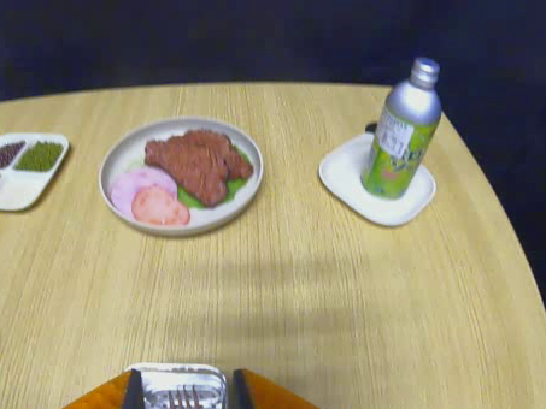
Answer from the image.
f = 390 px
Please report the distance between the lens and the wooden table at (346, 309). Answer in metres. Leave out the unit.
0.384
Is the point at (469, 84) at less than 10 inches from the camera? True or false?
false
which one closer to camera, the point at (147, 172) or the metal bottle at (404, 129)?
metal bottle at (404, 129)
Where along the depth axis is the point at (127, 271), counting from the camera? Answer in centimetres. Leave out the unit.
39.8
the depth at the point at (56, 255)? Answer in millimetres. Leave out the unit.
406
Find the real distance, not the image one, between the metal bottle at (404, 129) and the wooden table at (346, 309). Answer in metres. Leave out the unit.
0.227
